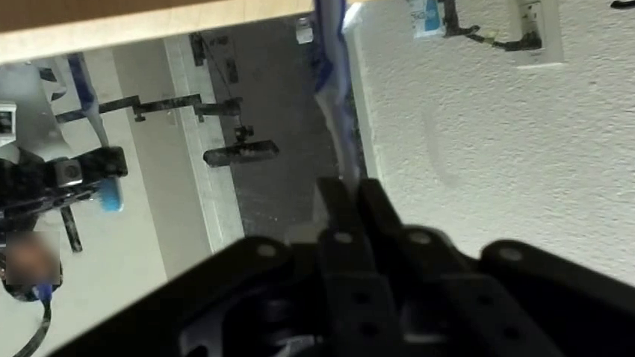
The spot at pixel <533, 3> is at a depth of 81 centimetres.
The z-distance from the camera to the spot at pixel <243, 158> is 119 centimetres.
From the viewpoint of this photo, the spot at pixel <352, 255> is 12 centimetres away.
The spot at pixel <384, 231> lies at roughly 14 centimetres from the camera.
Taking the spot at pixel <529, 117> as the reference, the spot at pixel <358, 32> is farther away by 22 centimetres.
Between the spot at pixel <529, 117> and the spot at pixel <358, 32>, the distance is 38 centimetres.
Relative to the camera, the spot at pixel <567, 119> sits at a depth of 83 centimetres.
Going straight from the spot at pixel <567, 119> to the spot at pixel <533, 3> covers 17 centimetres.
